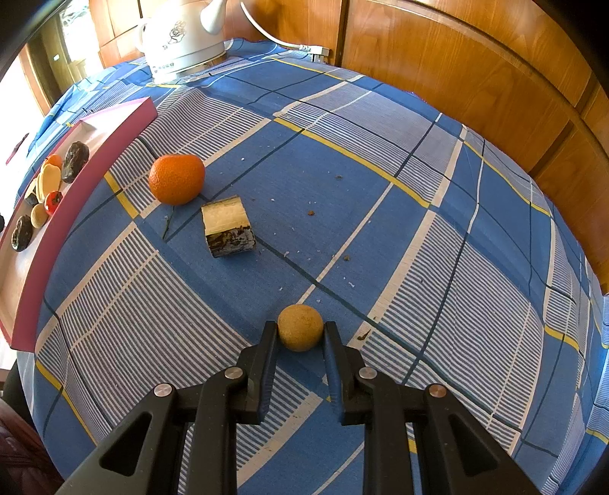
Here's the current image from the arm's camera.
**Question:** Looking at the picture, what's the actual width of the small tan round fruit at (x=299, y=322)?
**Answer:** 2.2 centimetres

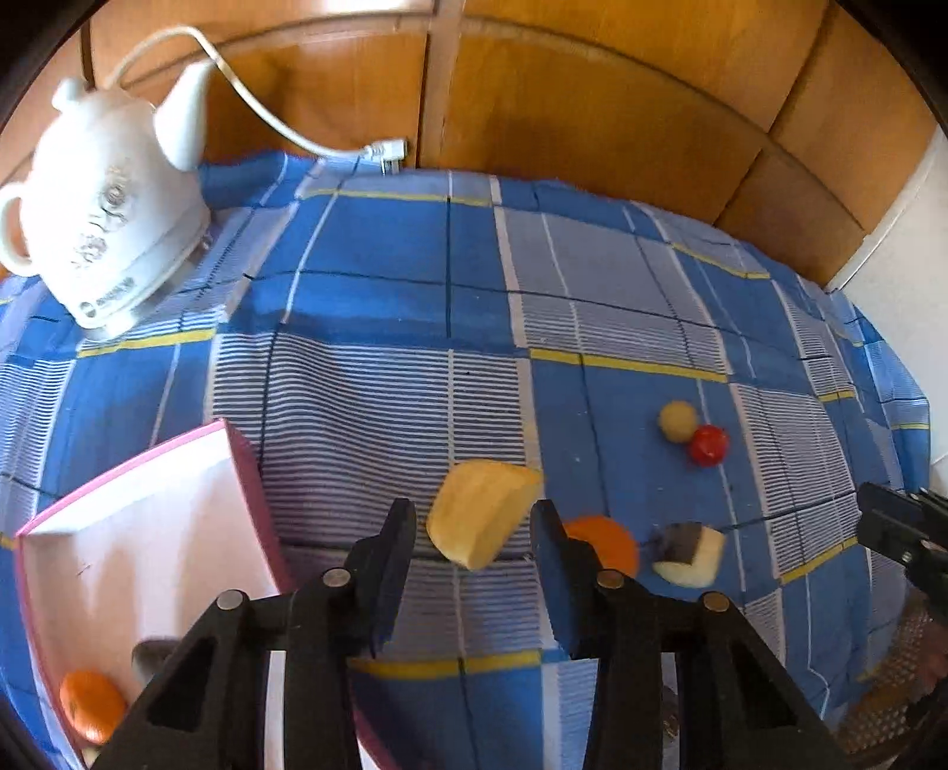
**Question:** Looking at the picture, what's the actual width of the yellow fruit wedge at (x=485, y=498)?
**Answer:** 3.5 centimetres

